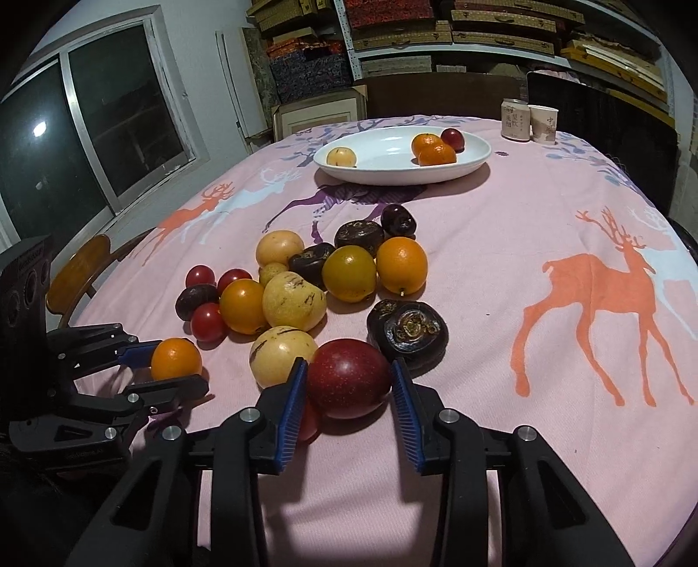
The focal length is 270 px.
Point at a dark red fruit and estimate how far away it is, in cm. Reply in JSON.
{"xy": [347, 373], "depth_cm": 10.9}
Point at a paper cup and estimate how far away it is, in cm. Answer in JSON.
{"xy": [544, 117], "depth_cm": 34.3}
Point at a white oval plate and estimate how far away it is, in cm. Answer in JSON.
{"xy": [384, 152], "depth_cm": 40.0}
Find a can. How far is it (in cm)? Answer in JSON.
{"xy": [514, 111], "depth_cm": 36.4}
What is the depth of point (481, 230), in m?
0.217
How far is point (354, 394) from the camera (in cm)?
10.8
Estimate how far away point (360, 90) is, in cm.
113.8
